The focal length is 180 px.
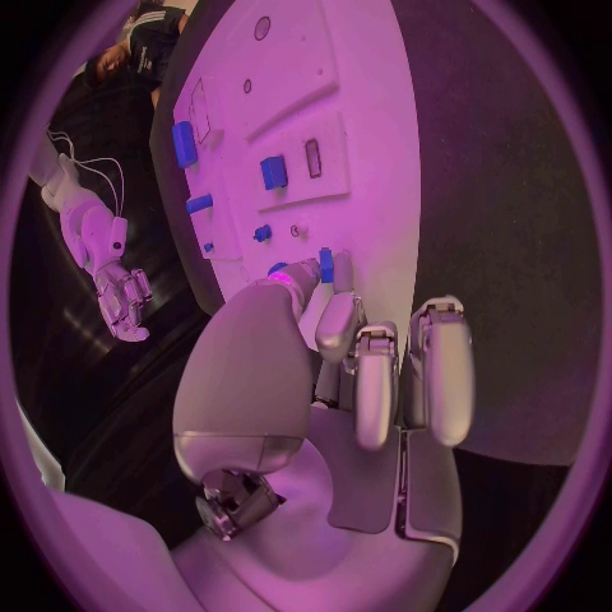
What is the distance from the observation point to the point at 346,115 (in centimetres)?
9.4

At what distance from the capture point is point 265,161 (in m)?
0.12

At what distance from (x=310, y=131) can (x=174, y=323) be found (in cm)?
125.1

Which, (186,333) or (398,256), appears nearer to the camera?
(398,256)

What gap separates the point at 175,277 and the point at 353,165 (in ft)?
3.96

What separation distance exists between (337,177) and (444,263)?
0.10m

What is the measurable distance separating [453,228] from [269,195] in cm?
16.6

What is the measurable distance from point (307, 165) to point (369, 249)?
0.07 meters

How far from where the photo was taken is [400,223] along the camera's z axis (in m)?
0.11

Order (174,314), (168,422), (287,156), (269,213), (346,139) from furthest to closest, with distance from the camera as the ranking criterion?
(174,314)
(168,422)
(269,213)
(287,156)
(346,139)

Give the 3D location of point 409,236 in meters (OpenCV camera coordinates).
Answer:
(0.074, -0.042, 0.111)

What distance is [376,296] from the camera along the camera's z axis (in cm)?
15.3

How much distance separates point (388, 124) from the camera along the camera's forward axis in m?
0.08

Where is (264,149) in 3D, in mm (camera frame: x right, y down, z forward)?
(-43, -122, 138)

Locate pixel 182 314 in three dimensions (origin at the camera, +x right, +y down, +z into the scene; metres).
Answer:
(-0.860, 0.039, 0.994)

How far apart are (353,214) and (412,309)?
8.2 centimetres

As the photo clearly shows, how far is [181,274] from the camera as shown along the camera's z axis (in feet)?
3.10

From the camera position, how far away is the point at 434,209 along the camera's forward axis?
9.4 centimetres

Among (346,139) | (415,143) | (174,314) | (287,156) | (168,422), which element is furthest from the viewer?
(174,314)

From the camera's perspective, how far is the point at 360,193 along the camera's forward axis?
118mm

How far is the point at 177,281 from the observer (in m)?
0.94

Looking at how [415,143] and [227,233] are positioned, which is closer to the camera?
[415,143]

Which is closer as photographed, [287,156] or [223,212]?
[287,156]
